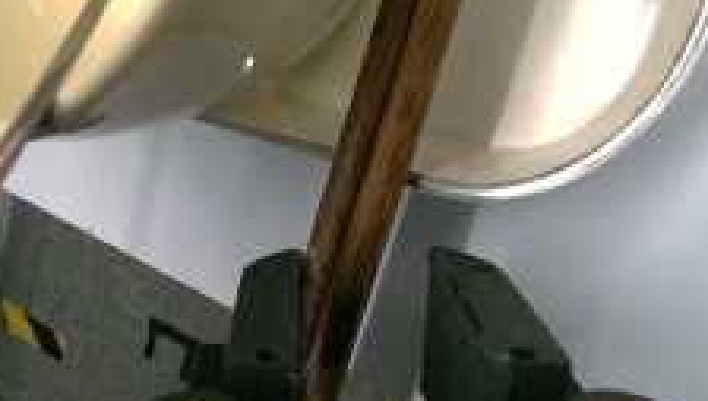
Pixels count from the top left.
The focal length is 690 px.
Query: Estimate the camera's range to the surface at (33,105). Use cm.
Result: 8.2
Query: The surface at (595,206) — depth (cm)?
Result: 11.8
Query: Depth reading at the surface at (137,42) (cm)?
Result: 7.8
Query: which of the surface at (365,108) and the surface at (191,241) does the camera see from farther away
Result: surface at (191,241)
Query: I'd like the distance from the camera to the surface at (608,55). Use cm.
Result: 11.7
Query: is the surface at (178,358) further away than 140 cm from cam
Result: no
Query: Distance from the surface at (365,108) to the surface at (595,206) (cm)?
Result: 4.8
